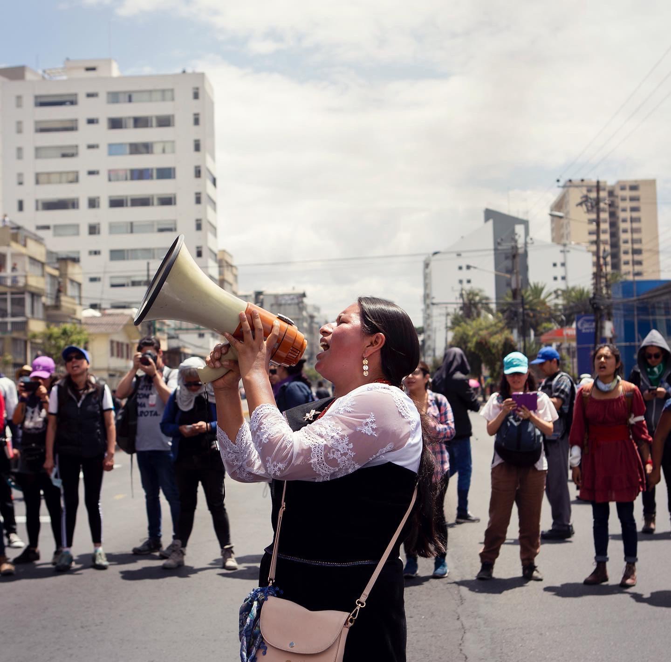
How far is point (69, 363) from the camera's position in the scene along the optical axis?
25.4 ft

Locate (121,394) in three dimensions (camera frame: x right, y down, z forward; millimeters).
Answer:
(-2138, 632, 8477)

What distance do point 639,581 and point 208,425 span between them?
4820mm

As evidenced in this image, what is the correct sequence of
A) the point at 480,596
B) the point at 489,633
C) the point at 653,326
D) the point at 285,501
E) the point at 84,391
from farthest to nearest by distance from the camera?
the point at 653,326
the point at 84,391
the point at 480,596
the point at 489,633
the point at 285,501

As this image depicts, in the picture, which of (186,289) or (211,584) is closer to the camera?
(186,289)

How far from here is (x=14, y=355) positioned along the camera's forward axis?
2080 inches

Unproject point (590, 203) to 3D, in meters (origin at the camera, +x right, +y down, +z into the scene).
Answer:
(14.37, -7.16, 47.78)

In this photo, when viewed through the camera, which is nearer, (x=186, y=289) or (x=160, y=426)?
(x=186, y=289)

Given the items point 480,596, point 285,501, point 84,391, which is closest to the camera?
point 285,501

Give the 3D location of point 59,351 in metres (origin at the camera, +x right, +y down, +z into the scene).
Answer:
(-16.01, 1.18, 49.12)

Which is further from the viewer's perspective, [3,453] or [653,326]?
[653,326]

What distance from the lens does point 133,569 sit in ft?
25.1

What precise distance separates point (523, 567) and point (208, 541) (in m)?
3.53

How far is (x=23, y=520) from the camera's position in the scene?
10.9m

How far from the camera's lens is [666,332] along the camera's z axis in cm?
4603

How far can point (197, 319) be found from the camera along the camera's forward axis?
109 inches

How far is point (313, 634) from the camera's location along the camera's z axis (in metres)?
2.44

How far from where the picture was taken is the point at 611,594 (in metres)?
6.54

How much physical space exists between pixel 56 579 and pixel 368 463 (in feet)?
18.6

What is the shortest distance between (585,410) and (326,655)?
17.0 ft

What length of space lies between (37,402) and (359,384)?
6.41 metres

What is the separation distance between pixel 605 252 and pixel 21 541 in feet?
145

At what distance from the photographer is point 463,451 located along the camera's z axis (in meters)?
9.89
